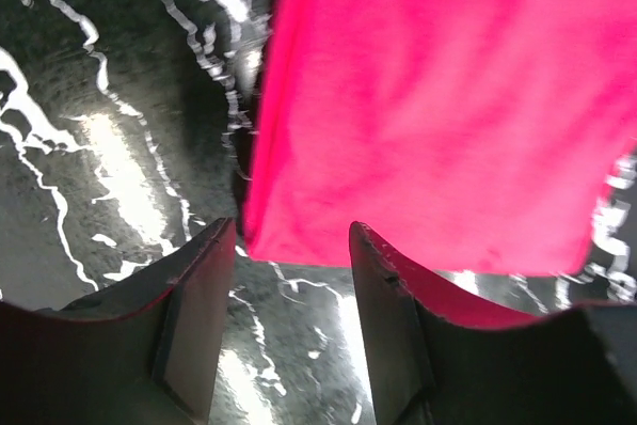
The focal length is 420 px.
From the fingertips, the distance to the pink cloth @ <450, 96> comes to 10 cm.
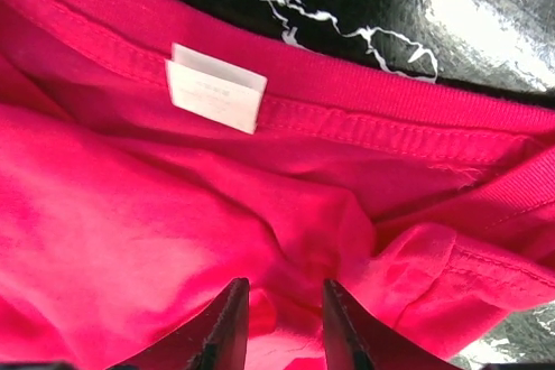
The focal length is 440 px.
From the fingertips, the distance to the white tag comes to 7 cm.
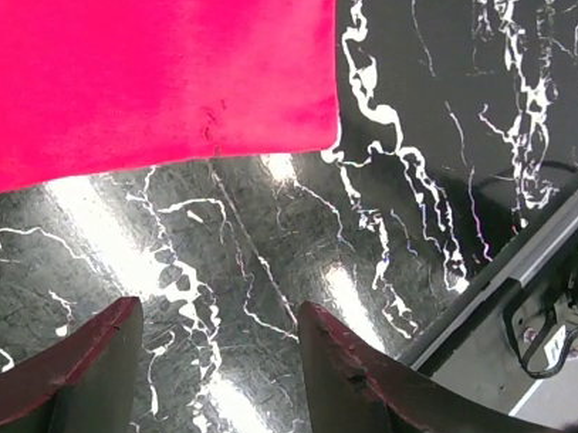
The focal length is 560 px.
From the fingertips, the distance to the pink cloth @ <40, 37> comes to 14 cm.
